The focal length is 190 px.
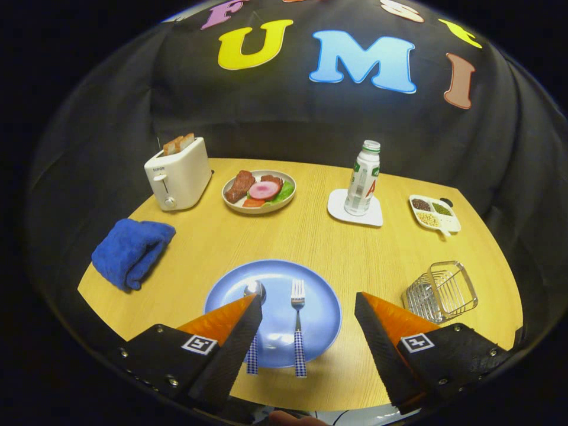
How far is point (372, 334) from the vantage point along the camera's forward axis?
0.276 feet

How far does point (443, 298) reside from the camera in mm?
227

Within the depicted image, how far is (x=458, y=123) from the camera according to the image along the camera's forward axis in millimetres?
400

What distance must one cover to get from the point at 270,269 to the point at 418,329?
26.9 cm

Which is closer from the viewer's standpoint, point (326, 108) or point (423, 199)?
point (423, 199)

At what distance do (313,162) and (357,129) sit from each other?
225 millimetres

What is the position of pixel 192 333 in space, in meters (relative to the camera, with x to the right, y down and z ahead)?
(-0.052, 0.072, 0.076)

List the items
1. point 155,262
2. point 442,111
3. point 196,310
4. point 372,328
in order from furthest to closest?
point 442,111, point 155,262, point 196,310, point 372,328

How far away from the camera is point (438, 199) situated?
513mm

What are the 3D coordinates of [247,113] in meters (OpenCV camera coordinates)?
(-0.152, -0.427, 0.637)

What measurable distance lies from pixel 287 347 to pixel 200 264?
0.748 feet

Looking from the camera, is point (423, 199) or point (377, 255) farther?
point (423, 199)

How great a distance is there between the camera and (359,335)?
0.211m

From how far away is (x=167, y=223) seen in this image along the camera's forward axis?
0.399m

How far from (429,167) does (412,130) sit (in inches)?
7.45

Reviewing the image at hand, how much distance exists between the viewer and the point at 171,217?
0.461m

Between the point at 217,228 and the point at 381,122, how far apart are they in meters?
0.622

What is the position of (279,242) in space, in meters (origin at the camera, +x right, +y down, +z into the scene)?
(-0.010, 0.067, 0.385)

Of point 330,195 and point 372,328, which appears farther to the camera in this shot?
point 330,195

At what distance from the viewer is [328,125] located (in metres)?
0.596

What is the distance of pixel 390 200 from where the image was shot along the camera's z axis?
51.2 centimetres

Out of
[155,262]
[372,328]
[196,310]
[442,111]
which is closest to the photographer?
[372,328]

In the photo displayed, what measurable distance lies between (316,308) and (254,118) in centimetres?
71.3
